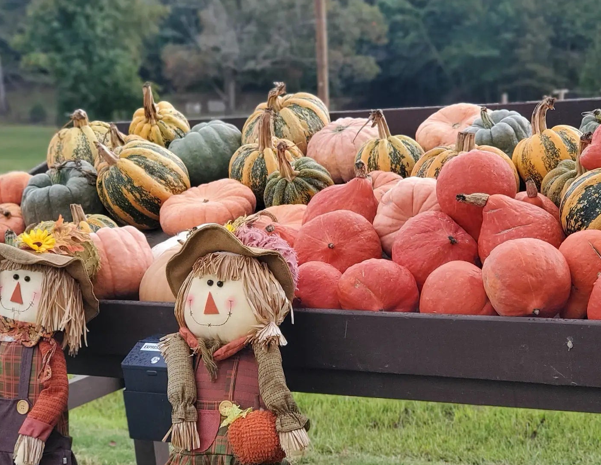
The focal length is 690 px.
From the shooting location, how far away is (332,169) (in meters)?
3.05

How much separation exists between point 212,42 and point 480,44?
513 inches

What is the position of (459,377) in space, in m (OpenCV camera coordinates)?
(0.39, 0.36, 1.71)

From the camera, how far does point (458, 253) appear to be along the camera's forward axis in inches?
77.6

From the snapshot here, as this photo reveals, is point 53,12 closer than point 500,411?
No

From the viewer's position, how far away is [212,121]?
3516 millimetres

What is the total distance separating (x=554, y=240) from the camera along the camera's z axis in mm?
1915

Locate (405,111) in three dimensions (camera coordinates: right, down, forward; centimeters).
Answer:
(53, -61, 350)

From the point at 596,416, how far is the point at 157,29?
36.8 m

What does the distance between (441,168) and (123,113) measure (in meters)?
35.1

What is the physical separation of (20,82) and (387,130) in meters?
44.0

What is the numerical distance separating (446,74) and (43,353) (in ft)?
112

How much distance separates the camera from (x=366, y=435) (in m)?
3.75

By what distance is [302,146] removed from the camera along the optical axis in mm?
3279

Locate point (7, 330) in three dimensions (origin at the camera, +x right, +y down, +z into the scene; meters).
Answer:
(-0.87, 0.29, 2.05)

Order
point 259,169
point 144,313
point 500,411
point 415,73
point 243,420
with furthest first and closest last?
point 415,73
point 500,411
point 259,169
point 144,313
point 243,420

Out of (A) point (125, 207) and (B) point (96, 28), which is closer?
(A) point (125, 207)

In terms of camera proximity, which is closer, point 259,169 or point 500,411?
point 259,169

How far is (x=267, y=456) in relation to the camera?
1.66 meters

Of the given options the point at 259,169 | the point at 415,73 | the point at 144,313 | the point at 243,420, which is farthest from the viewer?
the point at 415,73

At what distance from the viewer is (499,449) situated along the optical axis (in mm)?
3460

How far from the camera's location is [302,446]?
1633mm

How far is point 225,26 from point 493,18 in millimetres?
13206
